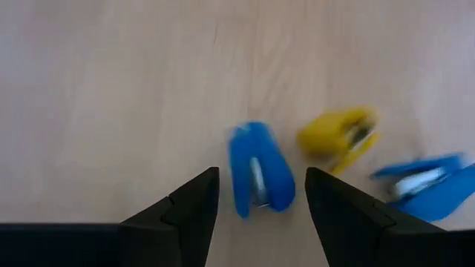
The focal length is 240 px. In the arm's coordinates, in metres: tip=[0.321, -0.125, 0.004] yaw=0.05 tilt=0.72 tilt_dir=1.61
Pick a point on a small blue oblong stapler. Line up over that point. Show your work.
Small blue oblong stapler: at (257, 170)
Where the gripper would land: (261, 177)
Gap right in the picture ≈ -0.003 m
Gap up in the picture ≈ 0.002 m
Picture right, in the arm's axes = (cos(yaw), sin(yaw)) = (cos(0.05), sin(0.05)) = (0.999, 0.050)
Picture up, in the arm's axes = (-sin(yaw), cos(yaw)) = (-0.050, 0.999)
Move = gap right × picture right + gap up × picture up = -0.003 × (0.999, 0.050) + 0.002 × (-0.050, 0.999) = (-0.003, 0.002) m
Target = tip + move = (0.321, -0.125) + (-0.003, 0.002) = (0.318, -0.123) m
Length of the move = √((-0.003)² + 0.002²) = 0.004 m
Lined up before the move (within 0.02 m)? 0.004 < 0.02, so yes
